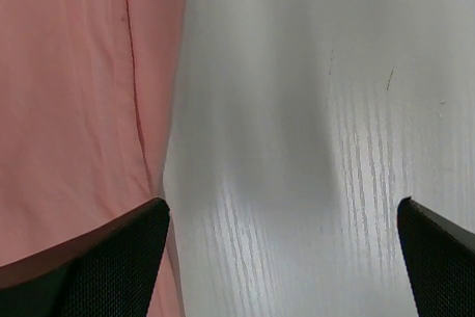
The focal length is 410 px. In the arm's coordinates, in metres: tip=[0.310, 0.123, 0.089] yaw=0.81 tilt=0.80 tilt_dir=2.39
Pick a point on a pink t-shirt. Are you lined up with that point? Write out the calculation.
Pink t-shirt: at (44, 65)
Going straight down, the gripper lands at: (287, 174)
Offset right in the picture ≈ -0.127 m
Offset up in the picture ≈ 0.060 m
Picture right, in the arm's axes = (cos(yaw), sin(yaw)) = (cos(0.81), sin(0.81)) = (0.689, 0.724)
Picture up, in the arm's axes = (-sin(yaw), cos(yaw)) = (-0.724, 0.689)
Move = offset right × picture right + offset up × picture up = -0.127 × (0.689, 0.724) + 0.060 × (-0.724, 0.689) = (-0.131, -0.051) m
New position = tip + move = (0.310, 0.123) + (-0.131, -0.051) = (0.179, 0.072) m
Distance to move = √((-0.131)² + (-0.051)²) = 0.141 m
Lined up (within 0.02 m)? 0.141 ≥ 0.02, so no
